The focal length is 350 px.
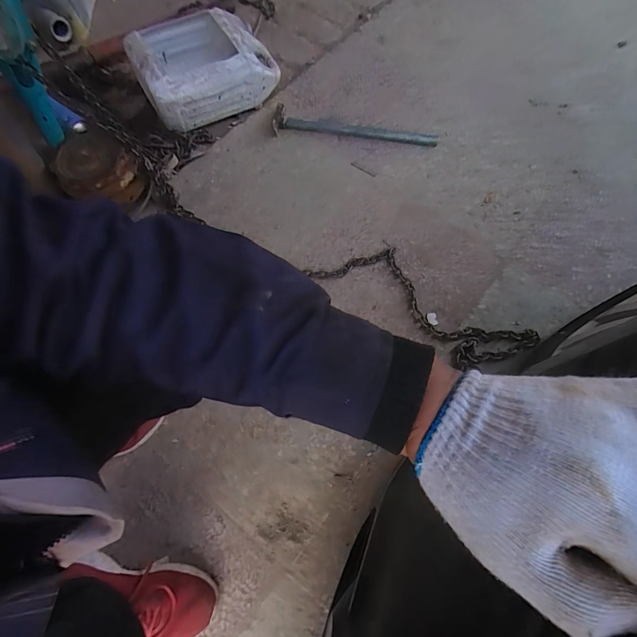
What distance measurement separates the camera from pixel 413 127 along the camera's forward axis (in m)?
0.99

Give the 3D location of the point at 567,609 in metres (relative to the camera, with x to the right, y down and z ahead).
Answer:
(0.102, 0.119, 0.140)

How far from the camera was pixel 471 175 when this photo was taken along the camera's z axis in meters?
0.90

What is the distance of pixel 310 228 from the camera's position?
90.5 cm

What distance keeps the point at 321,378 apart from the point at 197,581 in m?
0.61

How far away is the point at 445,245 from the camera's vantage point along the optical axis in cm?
83.7

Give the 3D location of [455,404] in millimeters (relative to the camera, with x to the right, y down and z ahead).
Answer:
(78, 48, 196)

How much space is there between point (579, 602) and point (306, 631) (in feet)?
2.07

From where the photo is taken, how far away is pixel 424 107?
97.7cm

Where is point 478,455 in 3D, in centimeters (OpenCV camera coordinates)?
(8.1, 6.8, 17.4)

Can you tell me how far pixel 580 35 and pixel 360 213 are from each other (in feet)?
3.12

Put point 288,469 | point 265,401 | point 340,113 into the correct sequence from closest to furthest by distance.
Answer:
point 265,401 → point 288,469 → point 340,113

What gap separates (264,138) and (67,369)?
908mm

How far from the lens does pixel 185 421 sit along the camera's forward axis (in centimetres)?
72.5

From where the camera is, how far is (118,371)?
0.23m

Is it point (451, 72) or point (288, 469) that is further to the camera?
point (451, 72)

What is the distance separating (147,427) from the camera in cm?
69.3

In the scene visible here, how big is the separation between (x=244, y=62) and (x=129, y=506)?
1.05m

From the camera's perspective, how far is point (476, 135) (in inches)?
37.00

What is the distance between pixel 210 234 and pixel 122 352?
96 mm

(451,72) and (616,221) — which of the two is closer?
(616,221)

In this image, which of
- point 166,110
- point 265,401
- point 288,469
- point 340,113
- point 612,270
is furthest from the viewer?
point 340,113

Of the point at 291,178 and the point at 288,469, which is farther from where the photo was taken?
the point at 291,178
